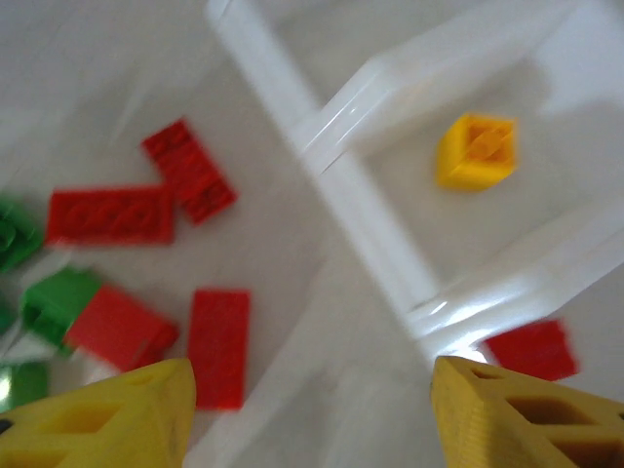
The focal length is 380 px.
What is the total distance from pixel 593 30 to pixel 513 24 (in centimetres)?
5.2

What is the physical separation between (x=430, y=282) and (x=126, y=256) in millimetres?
177

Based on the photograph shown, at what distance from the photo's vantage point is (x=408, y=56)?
18.8cm

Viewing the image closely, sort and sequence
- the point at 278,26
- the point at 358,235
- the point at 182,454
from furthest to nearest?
the point at 278,26
the point at 358,235
the point at 182,454

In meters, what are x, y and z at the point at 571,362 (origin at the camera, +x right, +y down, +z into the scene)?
(0.148, 0.071, 0.213)

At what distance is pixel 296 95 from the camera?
21.9 centimetres

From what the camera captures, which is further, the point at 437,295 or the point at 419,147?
the point at 419,147

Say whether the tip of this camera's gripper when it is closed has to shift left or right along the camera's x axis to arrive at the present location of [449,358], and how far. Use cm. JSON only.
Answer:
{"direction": "right", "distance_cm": 3.1}

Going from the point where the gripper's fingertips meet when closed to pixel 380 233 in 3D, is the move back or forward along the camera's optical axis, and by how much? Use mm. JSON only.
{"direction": "forward", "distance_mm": 112}

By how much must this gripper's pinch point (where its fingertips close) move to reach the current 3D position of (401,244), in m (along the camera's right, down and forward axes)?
(0.047, -0.030, 0.107)

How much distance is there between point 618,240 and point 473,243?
84 millimetres

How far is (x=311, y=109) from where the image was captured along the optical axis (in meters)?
0.216

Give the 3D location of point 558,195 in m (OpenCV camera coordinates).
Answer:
(0.173, -0.027, 0.261)

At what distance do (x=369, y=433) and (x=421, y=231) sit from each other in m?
0.126

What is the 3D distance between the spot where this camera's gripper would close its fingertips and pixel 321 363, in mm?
139

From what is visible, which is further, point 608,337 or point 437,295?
point 608,337

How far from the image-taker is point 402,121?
0.734 feet

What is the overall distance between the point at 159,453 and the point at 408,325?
157 millimetres

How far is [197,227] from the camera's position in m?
0.240

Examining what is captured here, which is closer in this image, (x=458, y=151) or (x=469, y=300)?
(x=469, y=300)

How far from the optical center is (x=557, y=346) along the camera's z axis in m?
0.213

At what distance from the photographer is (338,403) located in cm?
22.1

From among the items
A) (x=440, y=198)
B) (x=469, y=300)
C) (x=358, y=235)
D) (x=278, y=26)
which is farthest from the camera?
(x=278, y=26)

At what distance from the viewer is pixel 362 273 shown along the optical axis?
24.1 centimetres

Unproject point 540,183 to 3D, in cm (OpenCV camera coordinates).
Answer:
(16.1, -3.6, 26.3)

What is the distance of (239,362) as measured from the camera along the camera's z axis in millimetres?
202

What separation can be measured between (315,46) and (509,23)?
0.427 feet
